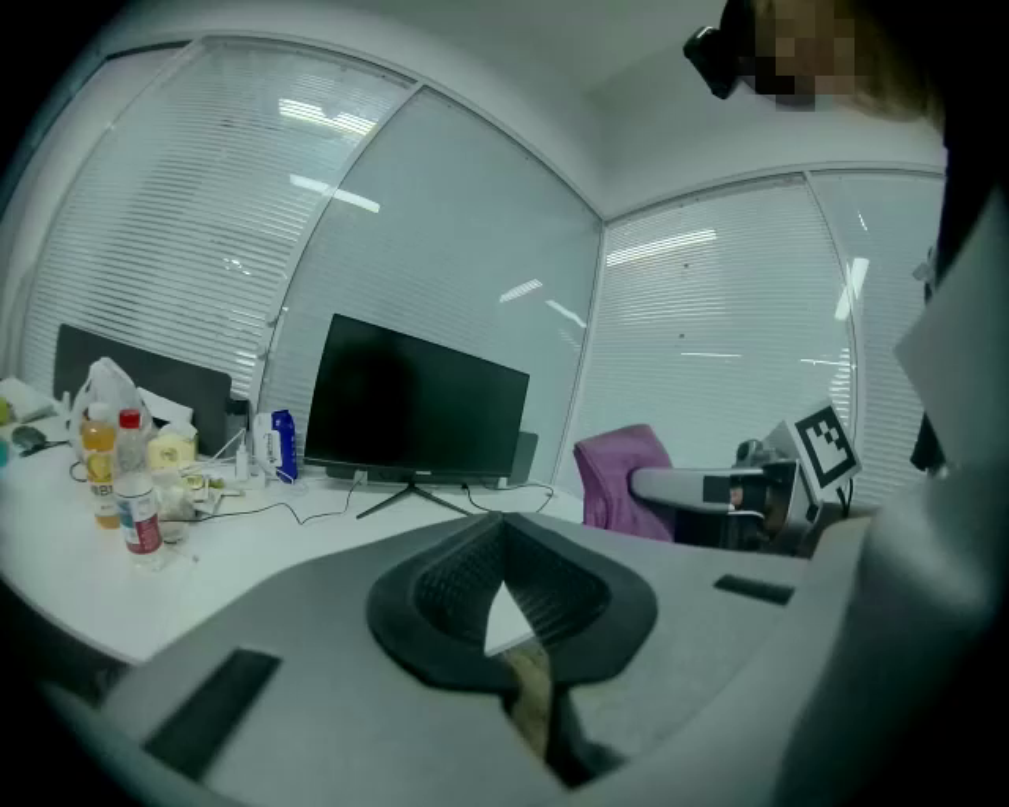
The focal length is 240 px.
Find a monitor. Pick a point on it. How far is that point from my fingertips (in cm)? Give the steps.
Where the fingertips would meet: pixel (519, 510), depth ≈ 11.0 cm
Monitor: pixel (418, 397), depth ≈ 61.5 cm
Forward = object depth - fingertip depth = 61.5 - 11.0 = 50.5 cm
Right of the fingertips ≈ -23.4 cm
Down from the fingertips ≈ -6.0 cm
Distance = √(forward² + right² + down²) = √(50.5² + (-23.4)² + (-6.0)²) = 56.0 cm
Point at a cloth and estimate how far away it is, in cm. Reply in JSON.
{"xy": [618, 473], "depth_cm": 18.1}
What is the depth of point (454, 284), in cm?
80.1
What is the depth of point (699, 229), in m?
0.801
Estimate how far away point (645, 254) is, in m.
1.028
